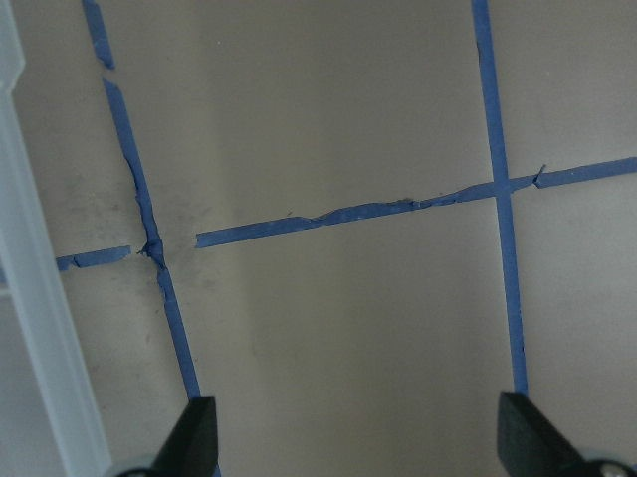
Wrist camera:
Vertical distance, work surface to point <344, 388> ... 0.000 meters
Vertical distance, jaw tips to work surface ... 0.165 meters
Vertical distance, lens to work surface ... 0.309 meters
